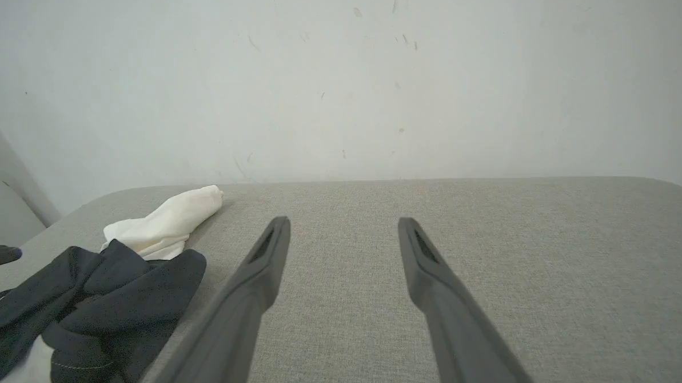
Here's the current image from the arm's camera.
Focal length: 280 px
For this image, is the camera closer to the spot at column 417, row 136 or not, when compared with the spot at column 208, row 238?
no
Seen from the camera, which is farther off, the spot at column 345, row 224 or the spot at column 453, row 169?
the spot at column 453, row 169
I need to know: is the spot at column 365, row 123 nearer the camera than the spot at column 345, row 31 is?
no
